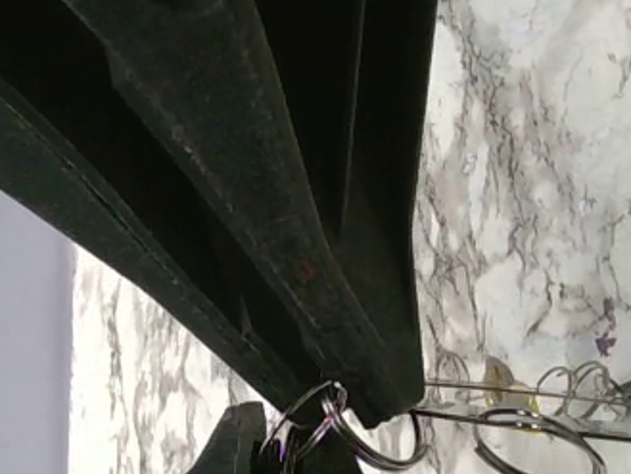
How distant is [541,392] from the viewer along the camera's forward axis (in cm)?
33.1

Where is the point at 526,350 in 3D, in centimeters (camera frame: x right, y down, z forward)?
(9.9, 5.3, 34.7)

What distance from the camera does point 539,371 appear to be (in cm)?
34.1

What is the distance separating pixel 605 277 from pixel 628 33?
0.106 metres

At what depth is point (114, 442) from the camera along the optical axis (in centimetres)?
60.2

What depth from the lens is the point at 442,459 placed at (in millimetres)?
371

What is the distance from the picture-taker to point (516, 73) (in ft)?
1.228

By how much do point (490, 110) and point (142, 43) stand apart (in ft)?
1.071

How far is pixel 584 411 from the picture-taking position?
321mm

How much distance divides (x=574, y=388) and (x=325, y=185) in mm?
262

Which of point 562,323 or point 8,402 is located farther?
point 8,402

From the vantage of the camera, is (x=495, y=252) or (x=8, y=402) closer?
(x=495, y=252)

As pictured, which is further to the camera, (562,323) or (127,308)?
(127,308)

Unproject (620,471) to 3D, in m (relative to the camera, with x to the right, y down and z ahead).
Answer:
(0.129, 0.098, 0.306)

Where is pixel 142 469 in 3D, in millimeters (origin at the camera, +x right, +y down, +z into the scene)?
(-134, 180, 567)

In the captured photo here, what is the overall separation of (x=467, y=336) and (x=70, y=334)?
1.417 ft

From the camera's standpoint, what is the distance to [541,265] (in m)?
0.348

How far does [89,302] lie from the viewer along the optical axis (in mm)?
659

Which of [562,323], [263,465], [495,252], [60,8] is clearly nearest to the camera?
[60,8]

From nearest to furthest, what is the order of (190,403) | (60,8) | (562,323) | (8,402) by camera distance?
(60,8) < (562,323) < (190,403) < (8,402)

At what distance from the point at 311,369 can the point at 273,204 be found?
0.037 m

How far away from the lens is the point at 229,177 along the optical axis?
0.288 ft

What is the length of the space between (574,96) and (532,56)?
3.3 centimetres
